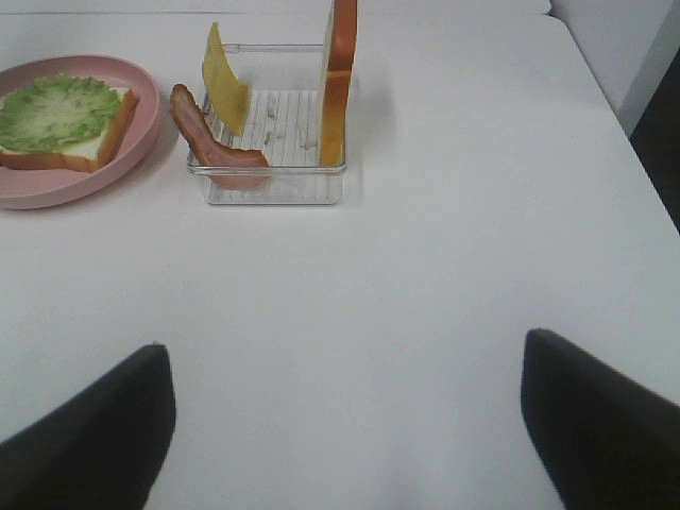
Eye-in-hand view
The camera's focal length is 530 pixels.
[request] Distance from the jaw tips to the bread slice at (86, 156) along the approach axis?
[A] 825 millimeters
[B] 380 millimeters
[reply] [B]
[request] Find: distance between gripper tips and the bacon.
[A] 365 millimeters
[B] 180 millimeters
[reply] [A]
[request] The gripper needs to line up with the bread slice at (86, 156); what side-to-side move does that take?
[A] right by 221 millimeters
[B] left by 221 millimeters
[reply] [B]
